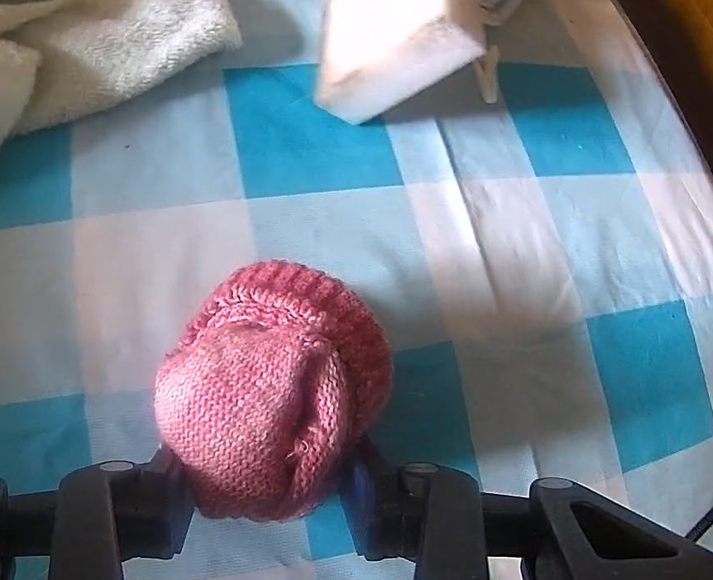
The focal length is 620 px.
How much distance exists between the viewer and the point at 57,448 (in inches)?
5.48

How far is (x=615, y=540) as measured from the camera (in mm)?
85

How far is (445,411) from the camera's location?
7.09 inches

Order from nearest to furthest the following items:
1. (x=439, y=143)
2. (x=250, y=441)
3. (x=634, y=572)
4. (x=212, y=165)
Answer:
(x=634, y=572), (x=250, y=441), (x=212, y=165), (x=439, y=143)

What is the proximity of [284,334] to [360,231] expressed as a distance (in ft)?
0.252

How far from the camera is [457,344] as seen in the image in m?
0.187

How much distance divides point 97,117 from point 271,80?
2.33 inches

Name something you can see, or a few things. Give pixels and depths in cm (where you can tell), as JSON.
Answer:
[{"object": "pale green towel", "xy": [10, 64]}, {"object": "checked cloth", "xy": [357, 172], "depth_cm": 19.6}, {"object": "pink knitted hat", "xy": [266, 395], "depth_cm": 11.1}]

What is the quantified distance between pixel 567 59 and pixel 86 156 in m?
0.193

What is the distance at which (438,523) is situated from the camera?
8.5 cm

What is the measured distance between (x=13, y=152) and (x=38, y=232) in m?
0.032

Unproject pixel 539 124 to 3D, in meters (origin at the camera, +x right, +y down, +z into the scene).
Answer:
(0.071, -0.062, 0.223)

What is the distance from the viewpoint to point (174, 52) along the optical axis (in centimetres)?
18.5

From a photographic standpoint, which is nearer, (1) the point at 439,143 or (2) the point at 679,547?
(2) the point at 679,547

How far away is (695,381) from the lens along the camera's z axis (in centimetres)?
20.7

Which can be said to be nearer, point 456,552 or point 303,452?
point 456,552

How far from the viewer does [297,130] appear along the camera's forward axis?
0.194 metres

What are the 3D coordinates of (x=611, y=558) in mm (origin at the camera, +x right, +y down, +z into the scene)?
(41, 41, 84)
